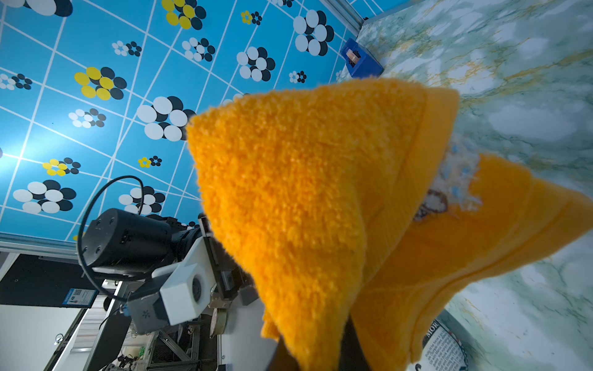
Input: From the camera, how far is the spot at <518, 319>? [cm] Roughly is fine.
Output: 22
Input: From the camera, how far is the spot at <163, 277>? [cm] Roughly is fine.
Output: 17
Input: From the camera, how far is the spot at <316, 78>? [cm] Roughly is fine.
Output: 76
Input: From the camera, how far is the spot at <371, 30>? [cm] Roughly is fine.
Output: 63
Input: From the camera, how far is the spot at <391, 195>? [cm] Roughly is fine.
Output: 6
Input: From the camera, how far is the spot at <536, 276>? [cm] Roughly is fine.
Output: 22
